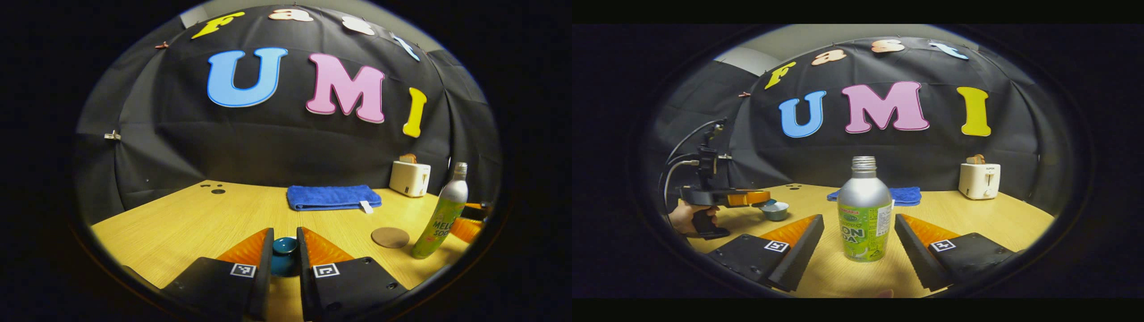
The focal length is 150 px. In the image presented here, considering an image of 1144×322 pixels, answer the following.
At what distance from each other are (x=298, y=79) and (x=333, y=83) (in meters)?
0.142

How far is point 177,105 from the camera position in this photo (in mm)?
464

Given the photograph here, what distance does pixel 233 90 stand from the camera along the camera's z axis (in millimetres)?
478

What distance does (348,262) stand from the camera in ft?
0.187

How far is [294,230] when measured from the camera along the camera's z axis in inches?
10.85

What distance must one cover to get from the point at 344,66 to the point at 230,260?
73.4 centimetres

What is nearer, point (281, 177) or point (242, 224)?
point (242, 224)

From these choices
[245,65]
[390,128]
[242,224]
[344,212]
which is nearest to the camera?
[242,224]

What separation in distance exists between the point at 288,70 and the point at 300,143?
0.354 metres

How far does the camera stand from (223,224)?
0.865ft

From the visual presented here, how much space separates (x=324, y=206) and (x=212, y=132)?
0.531m

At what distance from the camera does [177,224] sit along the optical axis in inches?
8.47

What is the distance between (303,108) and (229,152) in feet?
1.183

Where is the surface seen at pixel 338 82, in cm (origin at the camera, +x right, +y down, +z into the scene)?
(20.4, -37.8, 47.9)

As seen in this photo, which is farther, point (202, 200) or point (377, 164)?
point (377, 164)

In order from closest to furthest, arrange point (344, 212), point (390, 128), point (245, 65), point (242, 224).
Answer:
1. point (242, 224)
2. point (344, 212)
3. point (245, 65)
4. point (390, 128)

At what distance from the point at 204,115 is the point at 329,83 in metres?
0.539

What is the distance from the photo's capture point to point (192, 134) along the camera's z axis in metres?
0.522

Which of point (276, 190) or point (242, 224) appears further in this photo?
point (276, 190)

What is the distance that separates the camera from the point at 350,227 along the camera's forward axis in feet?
0.939

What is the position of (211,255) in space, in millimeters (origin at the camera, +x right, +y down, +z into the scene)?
(-119, 160, 156)

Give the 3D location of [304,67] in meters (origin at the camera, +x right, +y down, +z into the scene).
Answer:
(0.065, -0.452, 0.467)

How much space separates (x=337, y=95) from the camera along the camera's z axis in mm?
495
